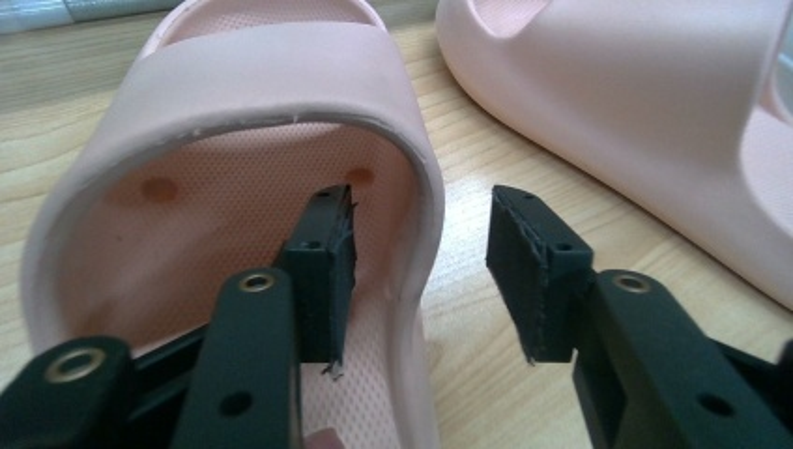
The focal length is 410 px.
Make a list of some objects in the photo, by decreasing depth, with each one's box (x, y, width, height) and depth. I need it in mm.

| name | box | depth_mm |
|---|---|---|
| pink slide sandal | [436, 0, 357, 309] | 153 |
| pink slide sandal | [22, 0, 421, 449] | 131 |

